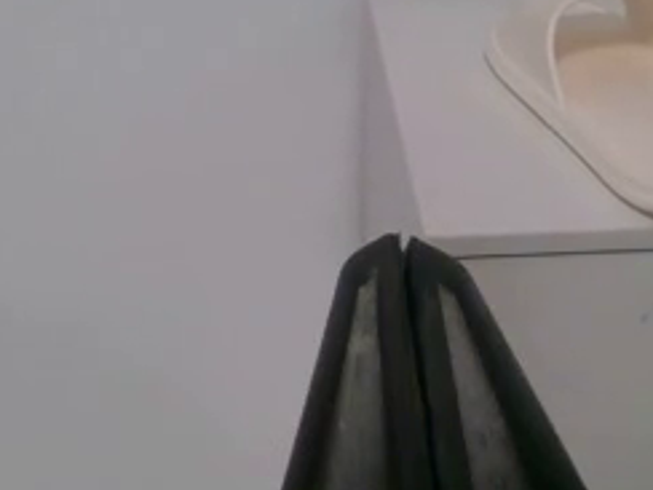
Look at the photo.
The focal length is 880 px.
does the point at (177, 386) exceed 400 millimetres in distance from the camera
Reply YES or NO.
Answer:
YES
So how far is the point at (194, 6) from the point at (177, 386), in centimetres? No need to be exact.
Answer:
26 centimetres
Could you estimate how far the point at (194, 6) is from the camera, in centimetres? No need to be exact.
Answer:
45 centimetres
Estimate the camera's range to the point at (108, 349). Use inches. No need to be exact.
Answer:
22 inches
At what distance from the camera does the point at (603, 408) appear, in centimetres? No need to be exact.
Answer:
31 centimetres
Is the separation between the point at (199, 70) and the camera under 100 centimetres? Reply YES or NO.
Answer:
YES
